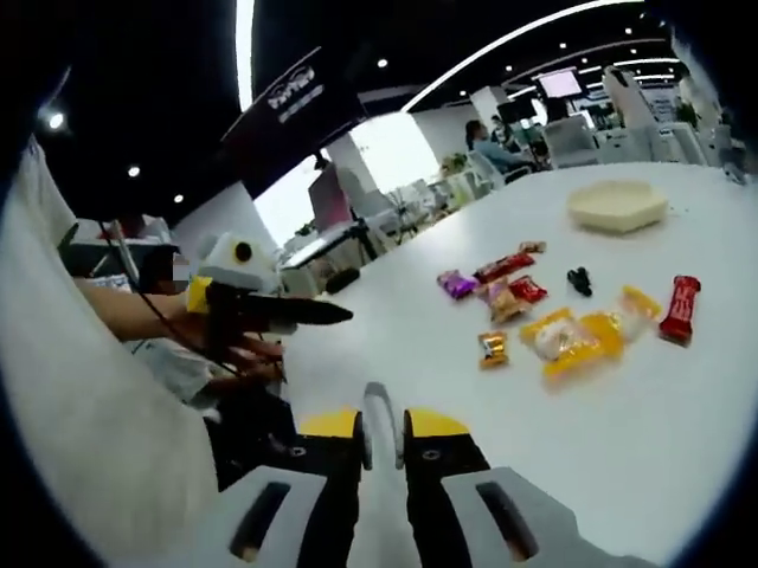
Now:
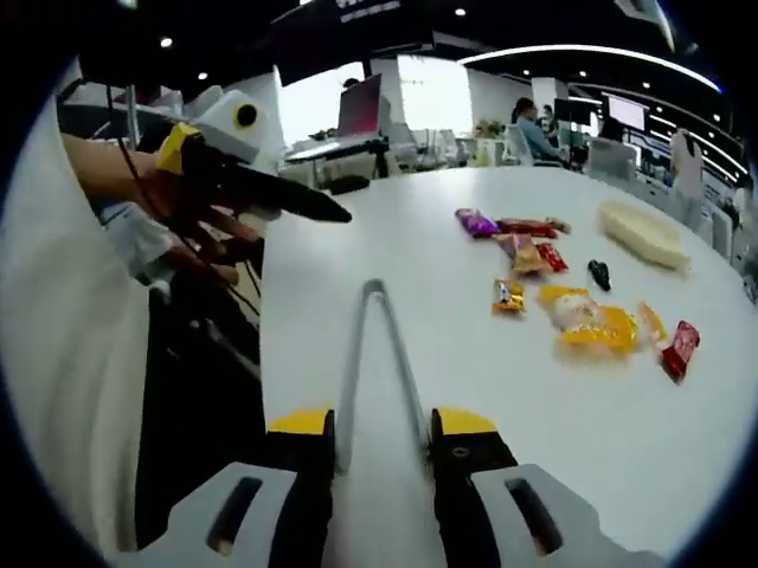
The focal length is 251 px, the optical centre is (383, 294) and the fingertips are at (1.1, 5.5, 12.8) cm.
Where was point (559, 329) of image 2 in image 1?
[545, 359]
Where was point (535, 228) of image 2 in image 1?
[510, 265]
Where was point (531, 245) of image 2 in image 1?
[505, 289]
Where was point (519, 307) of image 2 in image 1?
[502, 357]
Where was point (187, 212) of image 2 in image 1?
[218, 342]
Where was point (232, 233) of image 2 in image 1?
[262, 352]
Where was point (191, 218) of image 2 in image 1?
[222, 346]
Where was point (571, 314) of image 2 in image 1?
[550, 345]
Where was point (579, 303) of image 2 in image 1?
[556, 330]
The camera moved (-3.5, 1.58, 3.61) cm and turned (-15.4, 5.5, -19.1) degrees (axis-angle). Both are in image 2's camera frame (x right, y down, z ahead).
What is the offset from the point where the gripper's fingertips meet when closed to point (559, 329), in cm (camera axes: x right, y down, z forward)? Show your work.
In image 1: (545, 359)
Lens distortion: too large to triangulate
Depth ≈ 15.2 cm
Right of the camera ≈ 13.0 cm
Down from the camera ≈ 2.6 cm
From the fingertips = (right, down, depth) − fingertips = (13.0, 2.6, 15.2) − (1.1, 5.5, 12.8) = (11.9, -2.9, 2.4) cm
Would the fingertips close on that exact spot? no
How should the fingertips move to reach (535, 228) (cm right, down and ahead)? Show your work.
In image 1: (510, 265)
Lens distortion: too large to triangulate
Depth ≈ 27.0 cm
Right of the camera ≈ 19.4 cm
Down from the camera ≈ -8.3 cm
From the fingertips = (right, down, depth) − fingertips = (19.4, -8.3, 27.0) − (1.1, 5.5, 12.8) = (18.3, -13.8, 14.2) cm
Would the fingertips close on that exact spot? no
